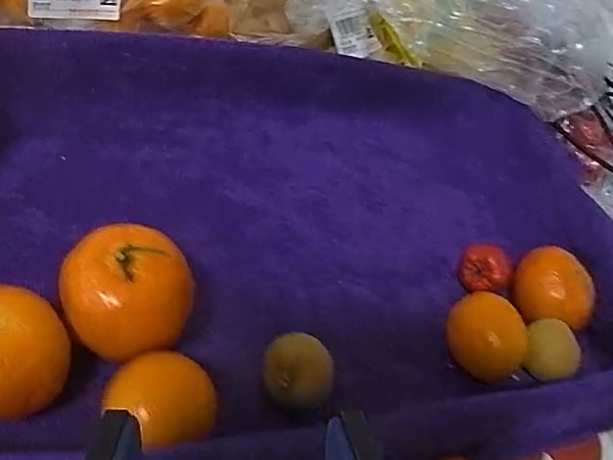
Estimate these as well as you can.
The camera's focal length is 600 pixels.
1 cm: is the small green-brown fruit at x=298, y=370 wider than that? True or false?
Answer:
True
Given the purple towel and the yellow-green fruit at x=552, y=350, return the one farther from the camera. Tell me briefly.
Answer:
Probably the purple towel.
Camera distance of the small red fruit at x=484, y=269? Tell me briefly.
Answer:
25.1 cm.
